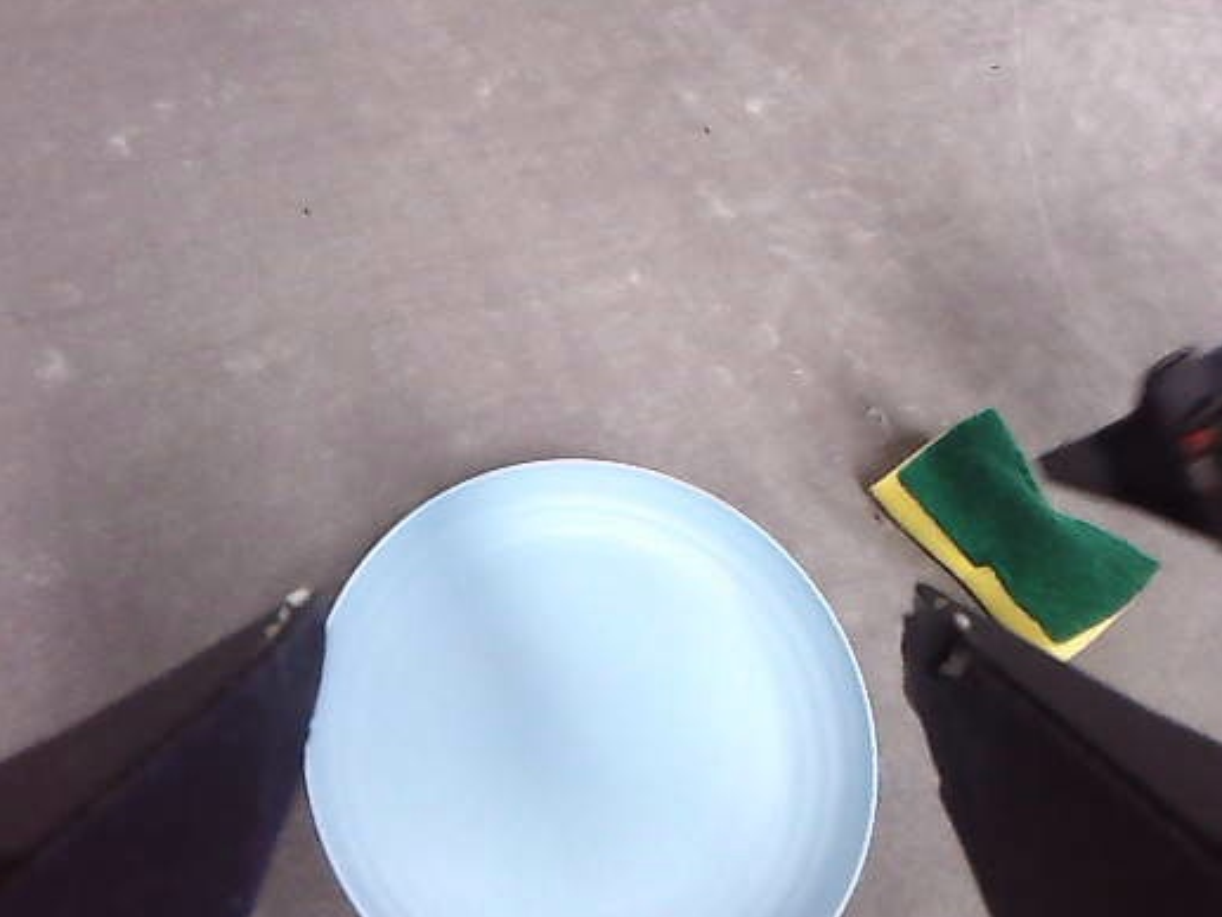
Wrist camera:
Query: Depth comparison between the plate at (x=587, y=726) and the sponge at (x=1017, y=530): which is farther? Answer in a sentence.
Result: Seen from the camera, of the plate at (x=587, y=726) and the sponge at (x=1017, y=530) the further one is the sponge.
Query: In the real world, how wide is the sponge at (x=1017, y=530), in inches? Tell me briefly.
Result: The breadth of the sponge at (x=1017, y=530) is about 2.2 inches.
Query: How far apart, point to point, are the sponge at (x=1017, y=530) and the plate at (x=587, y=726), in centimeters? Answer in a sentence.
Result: The plate at (x=587, y=726) lies at a distance from the sponge at (x=1017, y=530) of about 20.3 centimeters.
